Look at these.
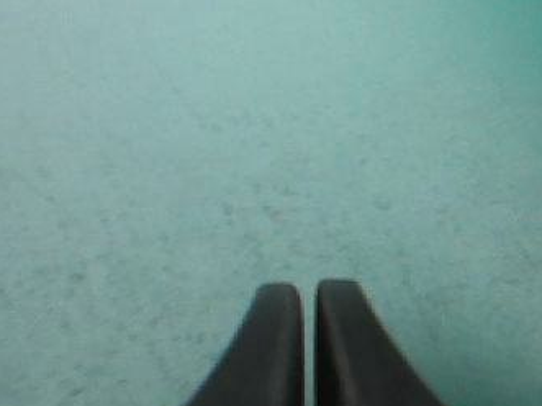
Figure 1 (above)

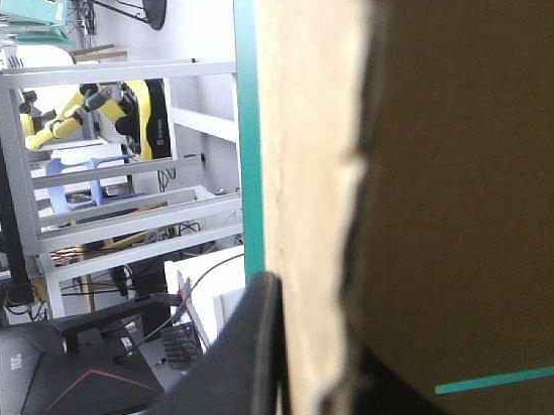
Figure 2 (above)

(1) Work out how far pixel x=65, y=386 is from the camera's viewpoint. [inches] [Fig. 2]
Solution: Approximately 55.4 in
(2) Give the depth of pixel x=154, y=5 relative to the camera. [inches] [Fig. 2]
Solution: Approximately 129.2 in
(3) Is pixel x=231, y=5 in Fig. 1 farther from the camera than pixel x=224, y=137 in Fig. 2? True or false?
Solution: False
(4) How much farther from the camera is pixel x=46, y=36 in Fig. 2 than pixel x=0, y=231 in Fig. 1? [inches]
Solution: 118.2 in
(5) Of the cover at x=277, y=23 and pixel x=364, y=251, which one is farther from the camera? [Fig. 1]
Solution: The cover at x=277, y=23
